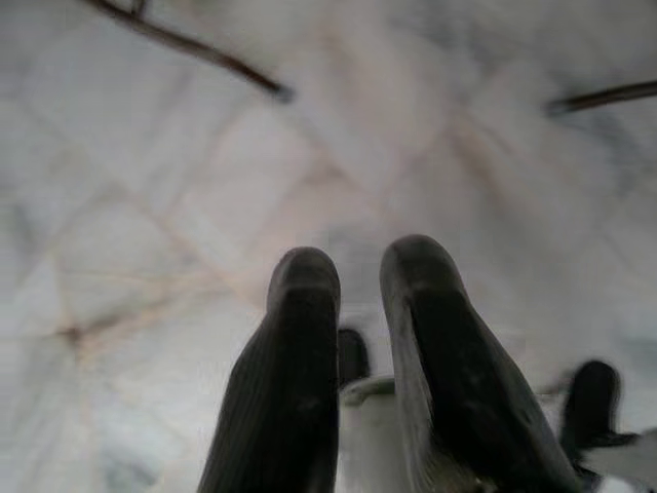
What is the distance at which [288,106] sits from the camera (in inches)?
26.28

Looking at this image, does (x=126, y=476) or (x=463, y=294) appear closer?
(x=463, y=294)

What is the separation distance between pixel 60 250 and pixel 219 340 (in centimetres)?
30.1

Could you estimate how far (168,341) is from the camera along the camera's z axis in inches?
25.10

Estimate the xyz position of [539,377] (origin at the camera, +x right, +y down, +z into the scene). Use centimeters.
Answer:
(30.9, 19.6, 61.9)

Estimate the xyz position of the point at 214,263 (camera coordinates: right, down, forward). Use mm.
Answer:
(-182, 28, 646)

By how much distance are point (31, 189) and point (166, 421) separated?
482 millimetres

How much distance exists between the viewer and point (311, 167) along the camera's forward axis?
2.139 ft

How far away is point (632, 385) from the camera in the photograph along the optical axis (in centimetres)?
61.5

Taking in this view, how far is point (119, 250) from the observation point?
65.8 cm

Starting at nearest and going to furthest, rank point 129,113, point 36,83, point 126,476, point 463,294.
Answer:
point 463,294, point 126,476, point 129,113, point 36,83

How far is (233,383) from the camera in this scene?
0.236 ft

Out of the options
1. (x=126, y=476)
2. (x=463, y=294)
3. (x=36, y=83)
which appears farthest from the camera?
(x=36, y=83)

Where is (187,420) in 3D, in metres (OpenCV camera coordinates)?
(-0.218, 0.264, 0.629)

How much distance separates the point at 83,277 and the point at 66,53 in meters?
0.502

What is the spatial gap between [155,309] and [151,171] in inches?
8.93

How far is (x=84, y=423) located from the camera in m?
0.630

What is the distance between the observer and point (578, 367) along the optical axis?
618 mm

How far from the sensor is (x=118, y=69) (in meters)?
0.806

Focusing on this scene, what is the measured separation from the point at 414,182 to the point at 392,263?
1.904 feet

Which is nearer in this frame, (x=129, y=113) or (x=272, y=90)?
(x=272, y=90)

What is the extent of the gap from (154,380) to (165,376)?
1.8 cm

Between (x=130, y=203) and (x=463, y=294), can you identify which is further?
(x=130, y=203)
